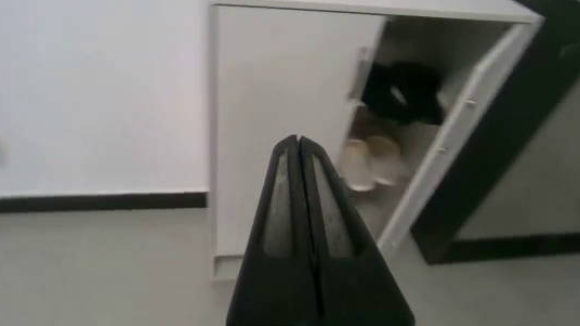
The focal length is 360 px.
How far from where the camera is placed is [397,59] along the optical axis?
0.728 m

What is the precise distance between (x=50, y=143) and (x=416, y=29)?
2.581ft

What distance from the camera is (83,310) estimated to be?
715 millimetres

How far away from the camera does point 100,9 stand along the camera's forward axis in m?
0.569

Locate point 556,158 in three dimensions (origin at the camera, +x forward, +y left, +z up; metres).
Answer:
(0.698, -0.505, 0.008)

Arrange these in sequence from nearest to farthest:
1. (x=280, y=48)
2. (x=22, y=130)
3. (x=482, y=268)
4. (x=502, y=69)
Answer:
1. (x=280, y=48)
2. (x=502, y=69)
3. (x=22, y=130)
4. (x=482, y=268)

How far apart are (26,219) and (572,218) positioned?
4.433 ft

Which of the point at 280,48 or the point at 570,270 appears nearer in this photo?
the point at 280,48

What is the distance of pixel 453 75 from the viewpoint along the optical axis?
0.616 metres

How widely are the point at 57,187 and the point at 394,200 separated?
78.7 centimetres

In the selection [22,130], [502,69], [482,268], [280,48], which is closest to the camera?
[280,48]

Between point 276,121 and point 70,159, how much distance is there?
0.542 m

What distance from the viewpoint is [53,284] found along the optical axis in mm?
738

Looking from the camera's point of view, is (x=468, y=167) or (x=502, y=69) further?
(x=468, y=167)

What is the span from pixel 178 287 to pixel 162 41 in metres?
0.525

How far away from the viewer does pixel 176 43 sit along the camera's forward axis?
0.633 metres

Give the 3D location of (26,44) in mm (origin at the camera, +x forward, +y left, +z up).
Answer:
(581, 456, 204)

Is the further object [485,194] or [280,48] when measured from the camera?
[485,194]

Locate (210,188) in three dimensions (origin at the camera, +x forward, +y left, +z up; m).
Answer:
(0.558, 0.128, -0.041)

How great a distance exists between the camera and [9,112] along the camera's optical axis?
2.155 ft

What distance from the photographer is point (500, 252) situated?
3.195ft

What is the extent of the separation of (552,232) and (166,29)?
1041 millimetres

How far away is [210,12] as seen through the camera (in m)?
0.376
